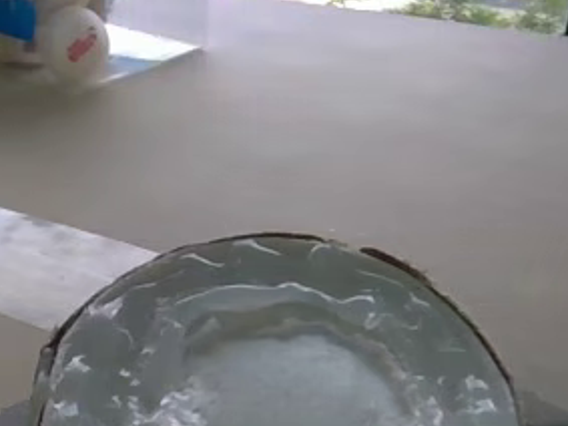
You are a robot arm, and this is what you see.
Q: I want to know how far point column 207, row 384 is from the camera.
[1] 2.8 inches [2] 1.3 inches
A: [1] 2.8 inches
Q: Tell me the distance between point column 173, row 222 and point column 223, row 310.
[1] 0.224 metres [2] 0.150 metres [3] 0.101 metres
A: [1] 0.224 metres
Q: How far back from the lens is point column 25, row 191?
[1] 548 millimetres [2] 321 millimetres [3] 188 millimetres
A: [2] 321 millimetres
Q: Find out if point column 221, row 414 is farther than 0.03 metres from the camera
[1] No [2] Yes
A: [2] Yes
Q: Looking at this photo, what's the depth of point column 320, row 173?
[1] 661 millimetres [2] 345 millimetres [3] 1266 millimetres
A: [2] 345 millimetres
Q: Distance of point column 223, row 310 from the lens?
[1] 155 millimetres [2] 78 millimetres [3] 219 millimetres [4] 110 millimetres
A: [2] 78 millimetres
